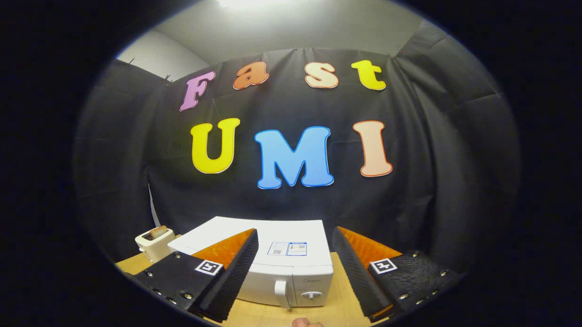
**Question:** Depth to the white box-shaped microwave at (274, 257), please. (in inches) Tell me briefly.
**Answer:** 10.2 inches from the camera.

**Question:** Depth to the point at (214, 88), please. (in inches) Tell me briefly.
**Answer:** 30.7 inches from the camera.

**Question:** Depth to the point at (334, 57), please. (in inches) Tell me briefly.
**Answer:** 28.1 inches from the camera.

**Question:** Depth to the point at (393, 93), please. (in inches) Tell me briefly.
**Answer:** 24.7 inches from the camera.

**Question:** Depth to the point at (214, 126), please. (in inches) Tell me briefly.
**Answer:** 29.4 inches from the camera.

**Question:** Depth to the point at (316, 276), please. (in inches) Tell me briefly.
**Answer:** 7.5 inches from the camera.

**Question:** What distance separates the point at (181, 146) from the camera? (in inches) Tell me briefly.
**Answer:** 29.8 inches, roughly.

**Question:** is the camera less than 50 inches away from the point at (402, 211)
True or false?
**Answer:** True

